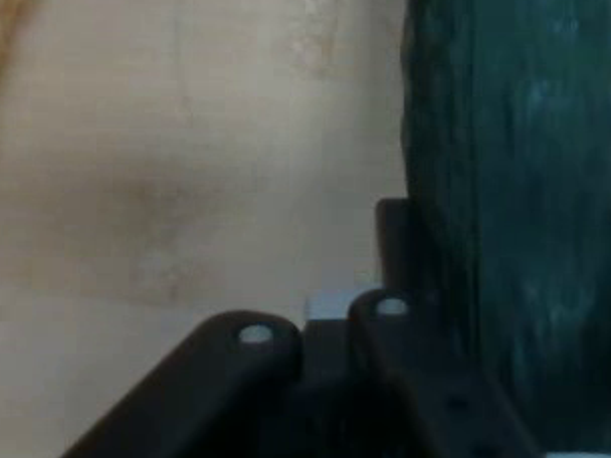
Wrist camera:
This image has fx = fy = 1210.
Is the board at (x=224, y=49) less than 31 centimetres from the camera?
yes
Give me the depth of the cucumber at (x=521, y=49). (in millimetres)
Around 166 millimetres.
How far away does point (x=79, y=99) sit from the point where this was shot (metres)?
That's 0.248 metres.
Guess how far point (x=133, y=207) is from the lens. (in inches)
9.6 inches.
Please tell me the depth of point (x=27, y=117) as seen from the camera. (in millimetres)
Its depth is about 249 millimetres.
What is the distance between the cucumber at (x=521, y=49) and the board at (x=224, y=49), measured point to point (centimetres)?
About 9.0 centimetres, straight-line.
